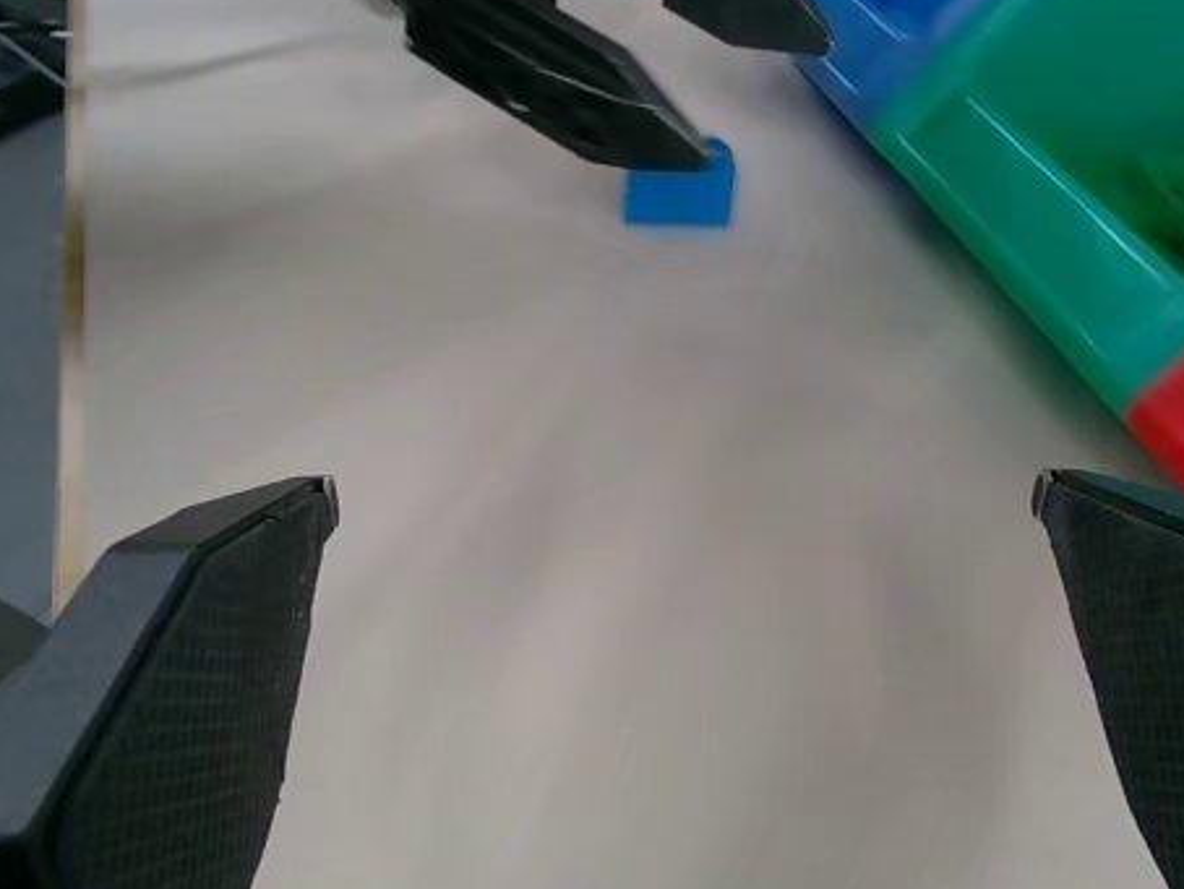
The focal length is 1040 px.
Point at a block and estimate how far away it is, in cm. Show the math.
Location: (679, 194)
Edges: (624, 182), (739, 182)
Size in the image = 739 - 624 = 115 px
Actual size: about 3.2 cm
Distance from the camera = focal length * actual size / size in the image = 1040 * 3.2 / 115 = 28.9 cm
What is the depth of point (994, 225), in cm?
24.9
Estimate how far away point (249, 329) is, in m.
0.249
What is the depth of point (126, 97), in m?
0.325
